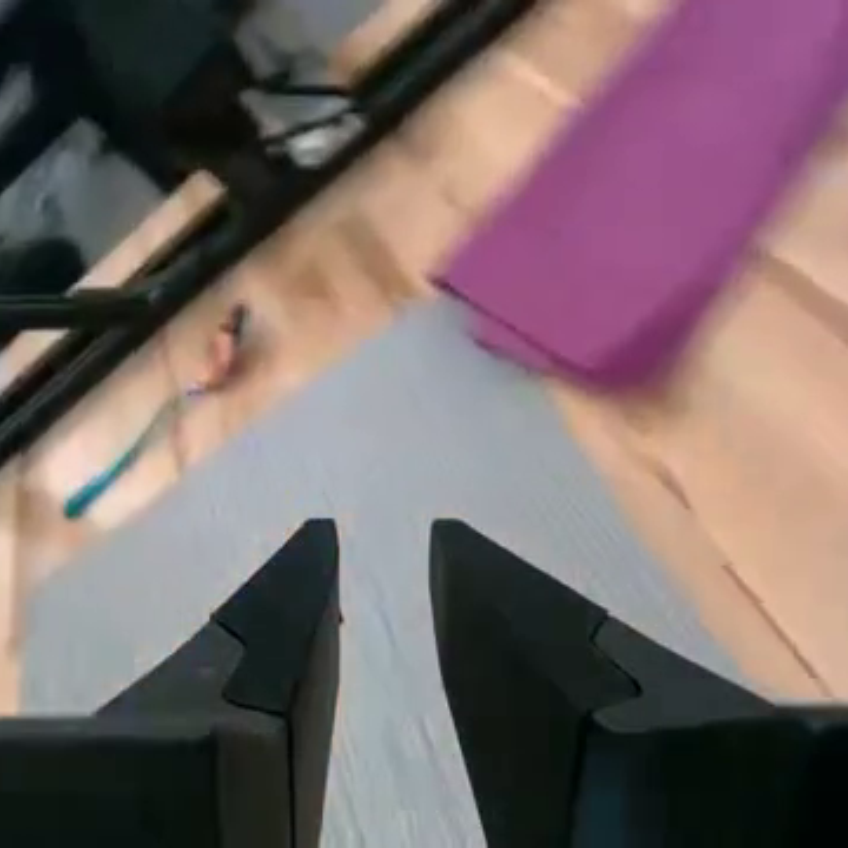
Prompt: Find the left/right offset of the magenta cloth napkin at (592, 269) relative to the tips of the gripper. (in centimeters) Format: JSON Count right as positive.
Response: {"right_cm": 12.1}

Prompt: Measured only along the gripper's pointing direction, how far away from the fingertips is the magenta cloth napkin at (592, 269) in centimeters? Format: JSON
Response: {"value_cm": 27.5}

